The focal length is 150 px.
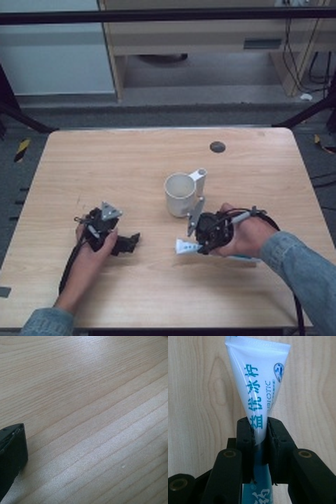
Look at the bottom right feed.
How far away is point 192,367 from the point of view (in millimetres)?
135

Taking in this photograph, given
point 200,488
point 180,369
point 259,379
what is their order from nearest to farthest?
point 200,488, point 259,379, point 180,369

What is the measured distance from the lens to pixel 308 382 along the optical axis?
143 mm

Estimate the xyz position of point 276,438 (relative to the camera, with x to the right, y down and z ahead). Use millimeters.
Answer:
(12, 10, 79)

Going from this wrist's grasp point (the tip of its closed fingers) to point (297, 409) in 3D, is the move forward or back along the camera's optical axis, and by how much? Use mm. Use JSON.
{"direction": "forward", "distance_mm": 30}

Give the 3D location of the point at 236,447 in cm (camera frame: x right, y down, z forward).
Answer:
(-0.8, 1.4, 7.6)

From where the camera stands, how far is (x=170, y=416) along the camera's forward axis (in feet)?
0.440

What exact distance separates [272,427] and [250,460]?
0.023 metres

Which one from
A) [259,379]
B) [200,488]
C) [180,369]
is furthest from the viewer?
[180,369]

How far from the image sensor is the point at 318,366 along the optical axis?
0.144m

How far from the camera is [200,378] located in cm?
13.6

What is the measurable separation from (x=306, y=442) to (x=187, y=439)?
0.359 ft

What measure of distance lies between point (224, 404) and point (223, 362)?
0.038 meters

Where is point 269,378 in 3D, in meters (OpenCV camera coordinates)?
(0.010, -0.023, 0.084)

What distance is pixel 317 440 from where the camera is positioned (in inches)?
5.67

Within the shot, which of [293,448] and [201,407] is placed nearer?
[293,448]

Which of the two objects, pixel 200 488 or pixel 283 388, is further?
pixel 283 388

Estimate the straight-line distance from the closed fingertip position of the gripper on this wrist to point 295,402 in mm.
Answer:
52

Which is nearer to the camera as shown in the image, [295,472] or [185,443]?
[295,472]

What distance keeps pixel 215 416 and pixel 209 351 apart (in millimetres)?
59

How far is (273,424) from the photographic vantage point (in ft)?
0.300

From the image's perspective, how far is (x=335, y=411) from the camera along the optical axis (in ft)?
0.476

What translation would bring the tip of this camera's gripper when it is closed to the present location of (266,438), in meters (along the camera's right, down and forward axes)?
(0.005, 0.005, -0.021)

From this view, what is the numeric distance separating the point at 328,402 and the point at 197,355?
12.8 cm

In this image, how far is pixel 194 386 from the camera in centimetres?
13.5

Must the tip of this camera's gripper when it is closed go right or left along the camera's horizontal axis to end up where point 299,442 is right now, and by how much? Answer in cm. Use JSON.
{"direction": "right", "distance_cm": 4.1}
